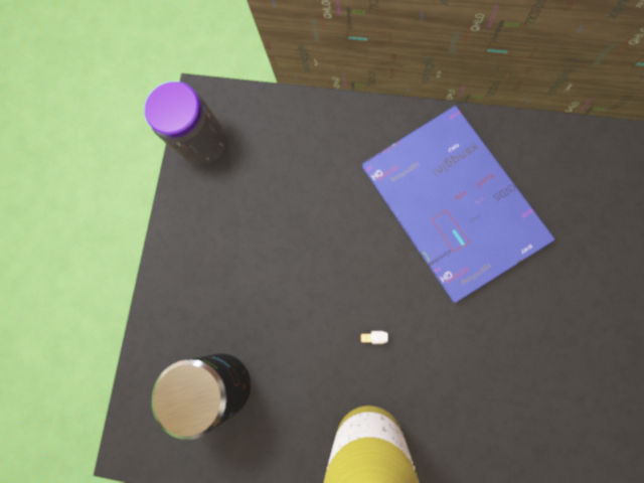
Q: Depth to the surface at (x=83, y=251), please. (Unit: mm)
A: 1586 mm.
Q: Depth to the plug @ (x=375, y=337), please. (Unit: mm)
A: 545 mm.
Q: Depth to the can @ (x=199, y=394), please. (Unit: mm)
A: 455 mm.
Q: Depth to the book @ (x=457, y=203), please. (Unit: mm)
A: 565 mm.
